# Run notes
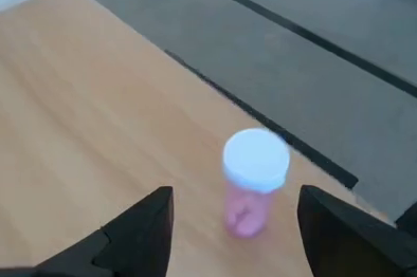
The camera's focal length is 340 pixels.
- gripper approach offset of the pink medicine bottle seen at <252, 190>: 27 mm
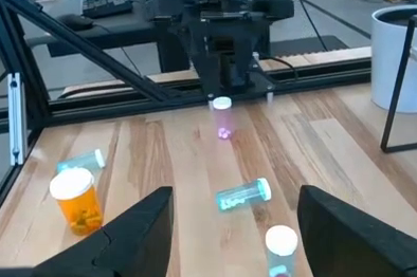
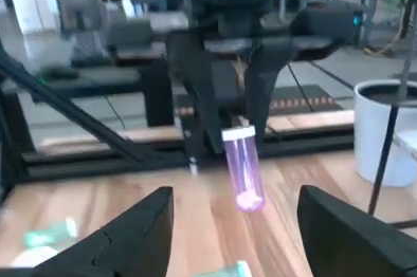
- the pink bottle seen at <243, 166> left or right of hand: right
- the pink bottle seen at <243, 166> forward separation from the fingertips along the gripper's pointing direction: 139 mm
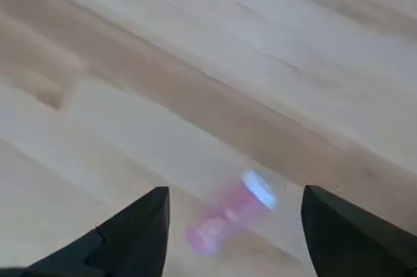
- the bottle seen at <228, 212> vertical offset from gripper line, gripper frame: down by 79 mm
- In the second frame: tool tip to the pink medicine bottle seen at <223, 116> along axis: 400 mm
